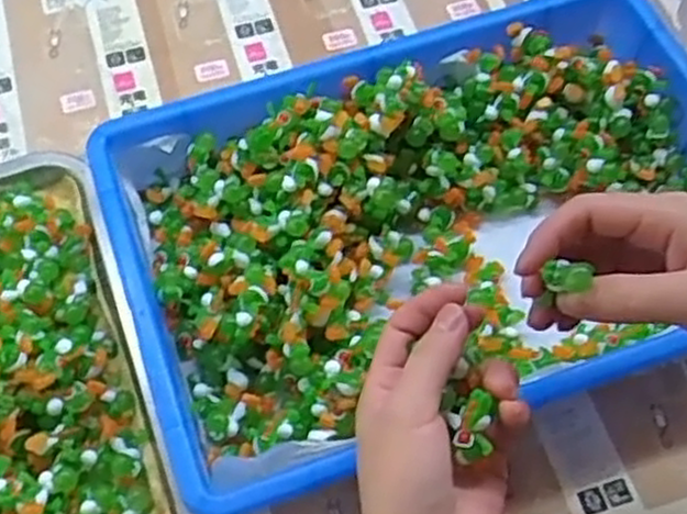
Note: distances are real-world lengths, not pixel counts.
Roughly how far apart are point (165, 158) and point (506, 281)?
0.23 m

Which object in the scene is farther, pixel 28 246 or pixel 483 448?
pixel 28 246

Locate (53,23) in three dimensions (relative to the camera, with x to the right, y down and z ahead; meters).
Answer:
(-0.215, -0.173, 0.612)

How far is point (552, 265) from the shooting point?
1.128 feet

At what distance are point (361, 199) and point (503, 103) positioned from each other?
0.387 ft

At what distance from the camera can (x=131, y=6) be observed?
0.62 m

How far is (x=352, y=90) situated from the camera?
0.53m

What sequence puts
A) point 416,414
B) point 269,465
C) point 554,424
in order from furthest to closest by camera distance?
point 554,424 > point 269,465 > point 416,414

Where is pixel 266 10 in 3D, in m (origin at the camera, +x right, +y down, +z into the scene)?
(-0.057, -0.184, 0.622)

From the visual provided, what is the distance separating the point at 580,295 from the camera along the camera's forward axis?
34.4 centimetres

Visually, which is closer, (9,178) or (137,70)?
(9,178)

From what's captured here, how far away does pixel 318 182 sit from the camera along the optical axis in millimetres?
494

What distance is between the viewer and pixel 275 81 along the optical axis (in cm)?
51.6

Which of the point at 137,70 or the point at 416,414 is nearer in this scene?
the point at 416,414

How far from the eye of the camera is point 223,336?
0.47m

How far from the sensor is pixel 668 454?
1.563 feet

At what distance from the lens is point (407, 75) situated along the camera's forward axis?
51.9 centimetres

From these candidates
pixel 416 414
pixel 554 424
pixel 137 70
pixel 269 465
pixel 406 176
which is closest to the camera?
pixel 416 414

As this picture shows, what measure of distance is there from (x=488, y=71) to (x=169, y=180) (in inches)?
8.56

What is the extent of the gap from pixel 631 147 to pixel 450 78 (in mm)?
124

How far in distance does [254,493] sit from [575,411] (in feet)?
0.63

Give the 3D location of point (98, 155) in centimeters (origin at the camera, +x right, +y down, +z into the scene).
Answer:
(-14.5, -6.0, 49.0)

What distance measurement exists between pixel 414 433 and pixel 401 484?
0.02 metres
